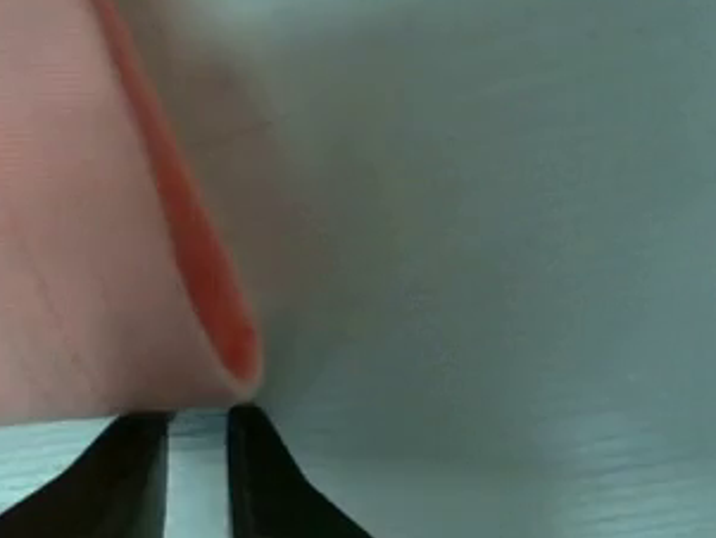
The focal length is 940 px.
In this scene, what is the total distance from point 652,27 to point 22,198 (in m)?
0.070

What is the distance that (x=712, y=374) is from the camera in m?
0.139

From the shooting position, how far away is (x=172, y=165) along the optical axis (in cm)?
10.5

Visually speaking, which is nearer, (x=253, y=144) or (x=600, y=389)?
(x=253, y=144)

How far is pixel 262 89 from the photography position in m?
0.108

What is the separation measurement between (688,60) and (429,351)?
52 mm

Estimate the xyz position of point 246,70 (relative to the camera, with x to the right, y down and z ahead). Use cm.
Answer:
(-1.3, -2.2, 10.7)

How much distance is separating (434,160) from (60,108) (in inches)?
1.75

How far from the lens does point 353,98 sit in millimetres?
109

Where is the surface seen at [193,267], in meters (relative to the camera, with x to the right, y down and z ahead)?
(-0.020, 0.000, 0.111)

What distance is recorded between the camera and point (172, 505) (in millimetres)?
162

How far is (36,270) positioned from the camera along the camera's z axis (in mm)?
107

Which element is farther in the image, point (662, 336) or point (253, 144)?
point (662, 336)

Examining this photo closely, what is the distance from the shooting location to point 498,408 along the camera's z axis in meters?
0.144

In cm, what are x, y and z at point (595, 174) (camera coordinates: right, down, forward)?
(2.8, -1.1, 11.6)

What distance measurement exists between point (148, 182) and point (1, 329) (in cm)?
2.8

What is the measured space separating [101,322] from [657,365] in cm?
7.9

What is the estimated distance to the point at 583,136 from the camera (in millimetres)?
113

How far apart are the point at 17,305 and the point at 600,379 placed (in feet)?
0.272

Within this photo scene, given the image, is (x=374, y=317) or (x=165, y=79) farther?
(x=374, y=317)

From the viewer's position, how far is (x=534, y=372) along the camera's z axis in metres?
0.139
